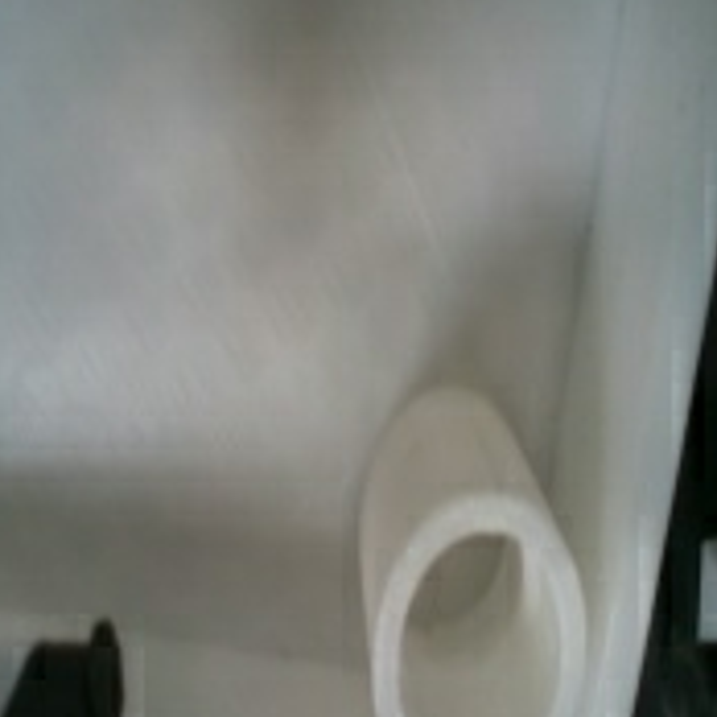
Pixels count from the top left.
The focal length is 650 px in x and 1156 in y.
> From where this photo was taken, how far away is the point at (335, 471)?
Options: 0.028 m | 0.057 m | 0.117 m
0.117 m
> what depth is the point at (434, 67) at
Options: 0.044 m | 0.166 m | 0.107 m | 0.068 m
0.107 m
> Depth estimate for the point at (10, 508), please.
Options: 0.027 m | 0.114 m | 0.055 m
0.114 m
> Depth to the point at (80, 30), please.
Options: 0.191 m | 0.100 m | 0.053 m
0.100 m
